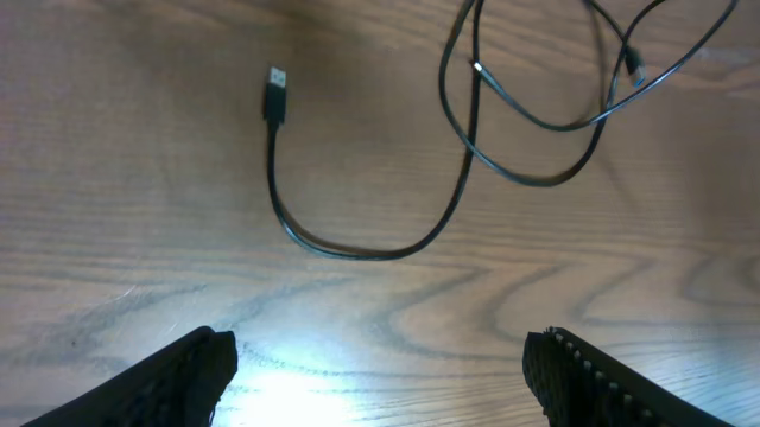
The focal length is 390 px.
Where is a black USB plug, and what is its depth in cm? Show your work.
Position in the image: (276, 96)
Edge pixels: (274, 68), (274, 128)
Apparent size = 128 - 68 = 60 px
True size ≈ 4.5 cm
Depth = focal length · true size / apparent size = 390 · 4.5 / 60 = 29.2 cm
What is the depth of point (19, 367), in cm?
23.0
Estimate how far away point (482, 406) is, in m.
0.325
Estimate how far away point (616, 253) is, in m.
0.375
